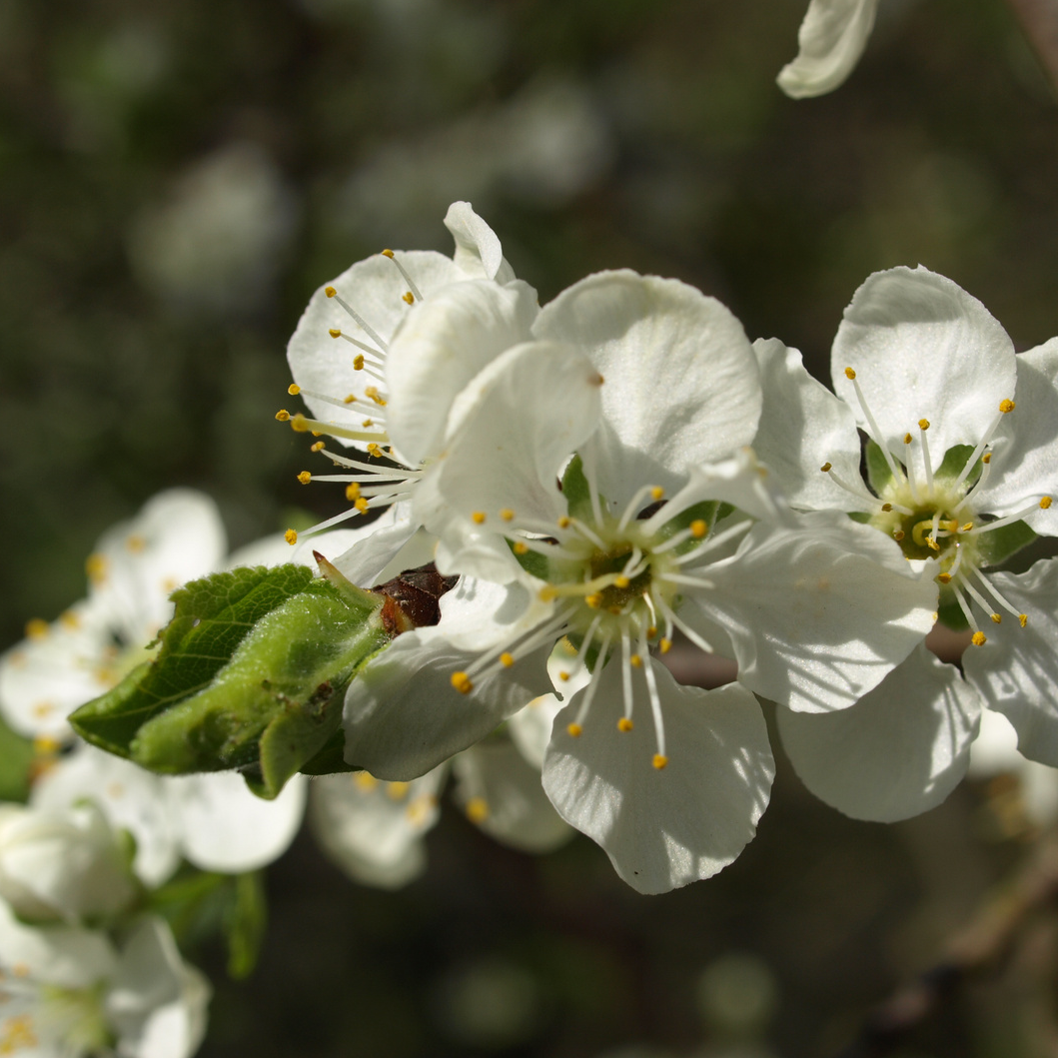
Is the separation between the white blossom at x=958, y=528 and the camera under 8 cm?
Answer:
no
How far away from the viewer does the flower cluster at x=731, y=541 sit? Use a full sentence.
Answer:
The flower cluster at x=731, y=541 sits 9.2 cm from the camera.
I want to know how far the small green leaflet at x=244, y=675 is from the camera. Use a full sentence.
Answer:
From the viewpoint of this photo, the small green leaflet at x=244, y=675 is 8.6 cm away.
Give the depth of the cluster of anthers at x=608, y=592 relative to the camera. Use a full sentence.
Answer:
From the viewpoint of this photo, the cluster of anthers at x=608, y=592 is 9.4 cm away.
